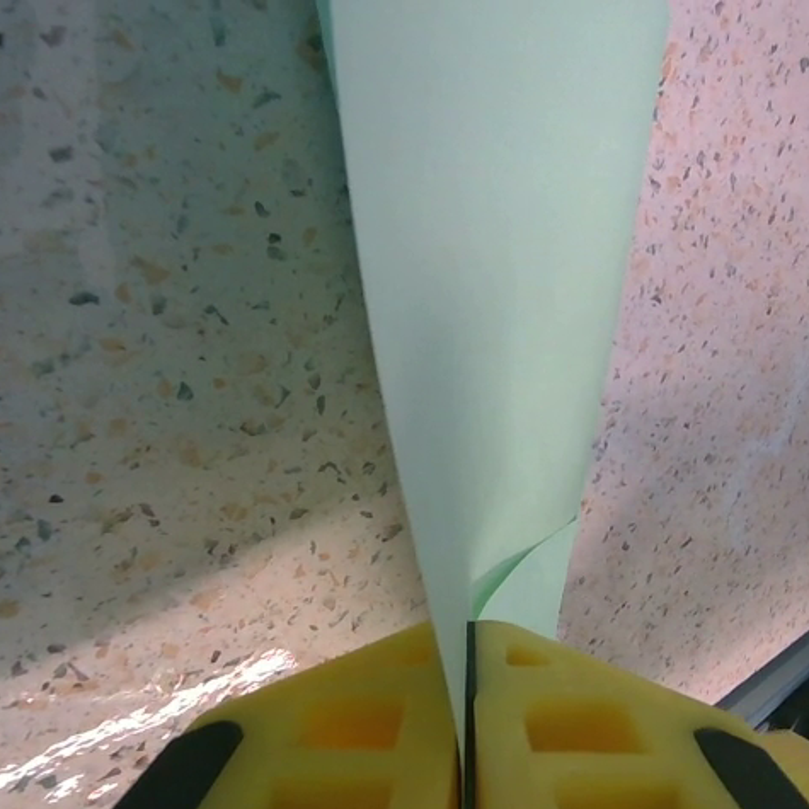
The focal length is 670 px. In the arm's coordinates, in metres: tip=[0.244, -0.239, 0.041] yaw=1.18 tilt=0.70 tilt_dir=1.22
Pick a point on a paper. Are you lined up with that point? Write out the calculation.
Paper: at (498, 114)
Going straight down, the gripper lands at: (346, 542)
Offset right in the picture ~ 0.032 m
Offset up in the picture ~ 0.068 m
Picture right, in the arm's axes = (cos(yaw), sin(yaw)) = (cos(1.18), sin(1.18)) = (0.381, 0.925)
Picture up, in the arm's axes = (-sin(yaw), cos(yaw)) = (-0.925, 0.381)
Move = offset right * picture right + offset up * picture up = 0.032 * (0.381, 0.925) + 0.068 * (-0.925, 0.381) = (-0.051, 0.056) m
Goal = tip + move = (0.244, -0.239) + (-0.051, 0.056) = (0.193, -0.183) m
Length of the move = sqrt((-0.051)**2 + 0.056**2) = 0.076 m
Lined up (within 0.02 m)? 0.076 >= 0.02, so no
